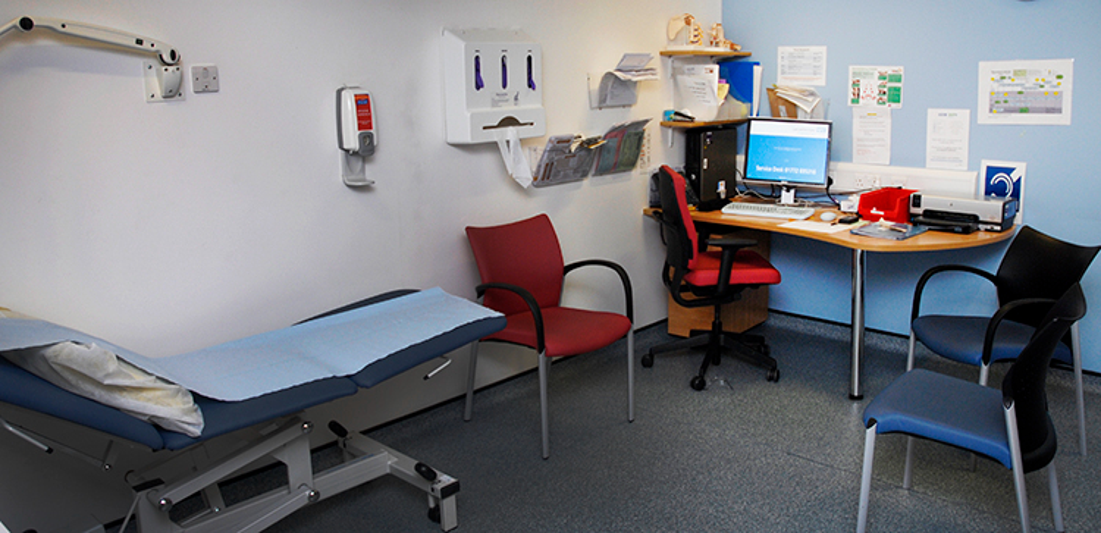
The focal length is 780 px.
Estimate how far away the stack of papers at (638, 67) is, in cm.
385.2
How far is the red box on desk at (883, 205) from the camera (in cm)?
370.3
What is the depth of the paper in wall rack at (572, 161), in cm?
368.2
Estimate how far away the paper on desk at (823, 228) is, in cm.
359.0
